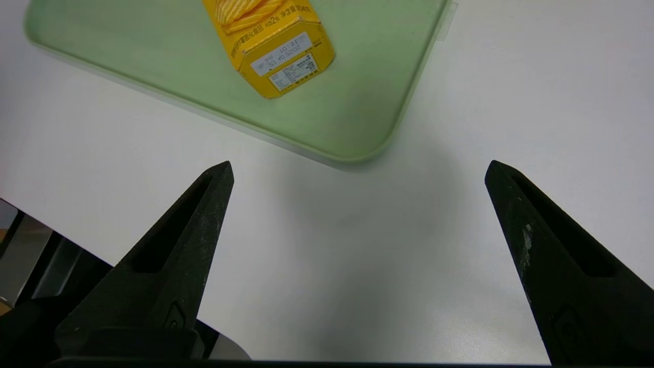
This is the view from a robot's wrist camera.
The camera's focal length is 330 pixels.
i need the depth for the point at (223, 16)
Give it in mm. Return JSON.
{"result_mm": 204}
between the point at (20, 184) and the point at (203, 144) which is further from camera
Return JSON.
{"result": "point at (20, 184)"}
depth of the point at (396, 25)
Give it in mm. Return JSON.
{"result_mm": 240}
How far away does the point at (295, 325) sit from the point where this was shot (mm)? Return JSON.
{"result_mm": 225}
closest to cam between the point at (167, 176) and the point at (586, 40)? Return JSON.
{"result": "point at (586, 40)"}
distance from the point at (203, 144) to the point at (295, 325) (mm)? Return JSON.
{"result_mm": 154}
